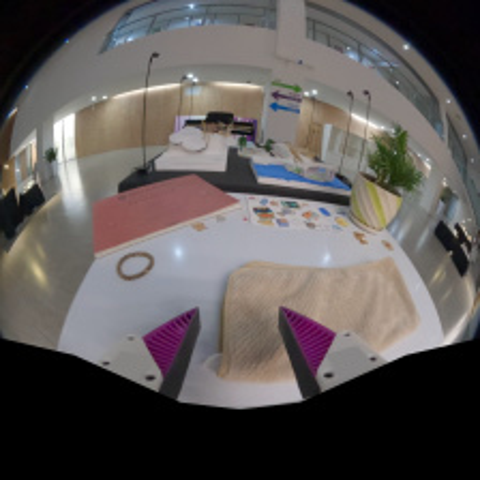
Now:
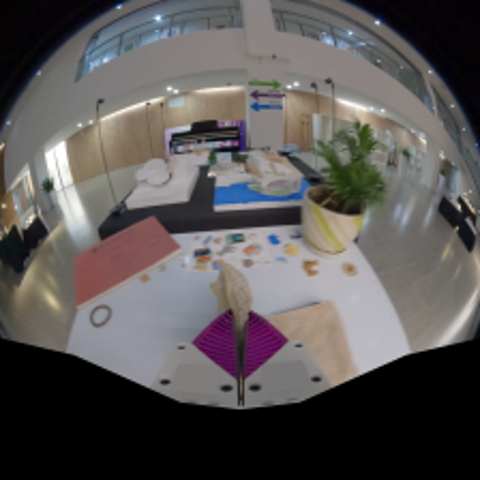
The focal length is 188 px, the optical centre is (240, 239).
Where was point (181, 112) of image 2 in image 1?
[195, 101]
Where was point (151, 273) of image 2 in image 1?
[206, 222]
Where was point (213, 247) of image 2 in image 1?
[272, 208]
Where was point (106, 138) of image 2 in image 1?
[116, 116]
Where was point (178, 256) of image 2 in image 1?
[237, 209]
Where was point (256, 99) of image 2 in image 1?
[275, 99]
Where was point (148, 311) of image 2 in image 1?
[213, 259]
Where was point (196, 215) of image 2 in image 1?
[238, 183]
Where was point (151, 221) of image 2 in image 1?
[194, 178]
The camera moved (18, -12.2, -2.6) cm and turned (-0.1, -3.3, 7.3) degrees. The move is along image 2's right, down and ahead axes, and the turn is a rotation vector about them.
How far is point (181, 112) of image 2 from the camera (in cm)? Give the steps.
Same point in image 1: (195, 101)
Lens distortion: too large to triangulate
Depth by eye: about 418.9 cm
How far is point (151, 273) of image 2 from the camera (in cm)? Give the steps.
Same point in image 1: (206, 222)
Lens distortion: too large to triangulate
Depth by eye: about 45.3 cm
